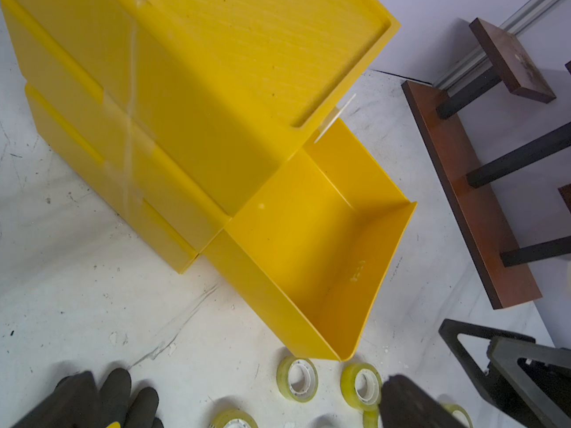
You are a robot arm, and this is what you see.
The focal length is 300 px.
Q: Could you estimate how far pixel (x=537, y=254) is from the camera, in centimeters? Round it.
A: 59 cm.
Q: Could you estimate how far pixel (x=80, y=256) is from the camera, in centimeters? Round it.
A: 26 cm.
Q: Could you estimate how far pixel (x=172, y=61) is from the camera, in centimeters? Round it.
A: 13 cm.
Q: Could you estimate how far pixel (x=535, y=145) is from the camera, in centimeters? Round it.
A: 59 cm.
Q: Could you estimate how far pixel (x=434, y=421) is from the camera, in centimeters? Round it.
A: 8 cm.
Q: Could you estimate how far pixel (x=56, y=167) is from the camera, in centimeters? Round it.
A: 28 cm.
